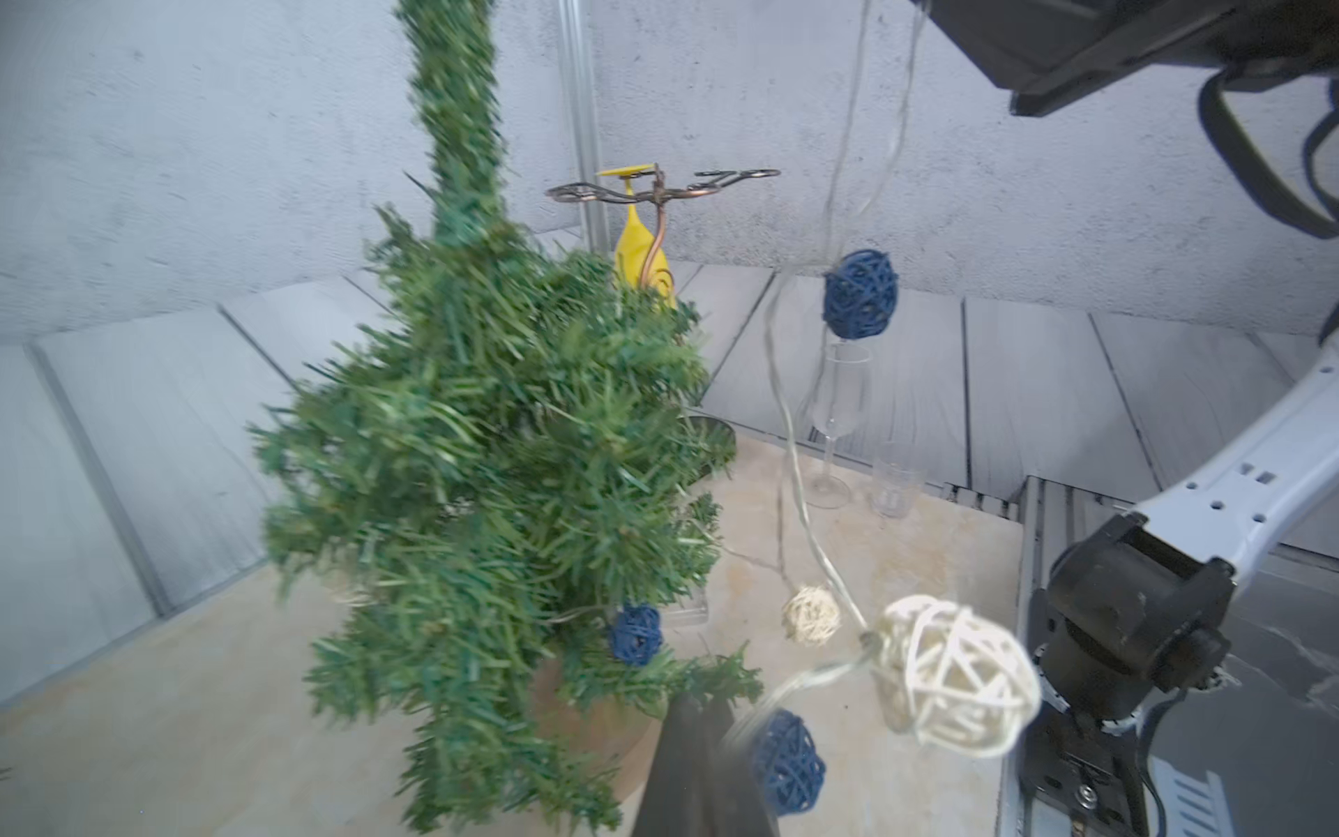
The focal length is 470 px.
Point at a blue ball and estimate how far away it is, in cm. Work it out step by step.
Position in the image: (634, 632)
Opposite edges: (609, 636), (662, 636)
Size in the image = 662 - 609 = 53 px
Actual size ≈ 2.5 cm
Depth = focal length × actual size / size in the image = 470 × 2.5 / 53 = 22.2 cm
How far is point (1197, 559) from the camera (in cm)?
29.6
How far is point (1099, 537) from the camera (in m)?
0.325
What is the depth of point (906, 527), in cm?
54.5
